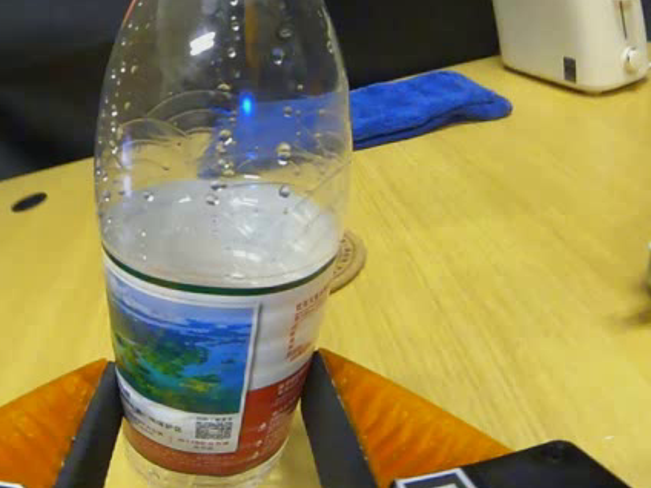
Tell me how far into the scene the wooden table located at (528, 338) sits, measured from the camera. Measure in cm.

23.7

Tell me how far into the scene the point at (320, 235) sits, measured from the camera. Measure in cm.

10.9

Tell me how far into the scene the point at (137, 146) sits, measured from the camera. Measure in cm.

9.1

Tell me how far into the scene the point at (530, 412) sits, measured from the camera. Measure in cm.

19.9

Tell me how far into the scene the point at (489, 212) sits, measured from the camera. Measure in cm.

34.6

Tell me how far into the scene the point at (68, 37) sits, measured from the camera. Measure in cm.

54.7

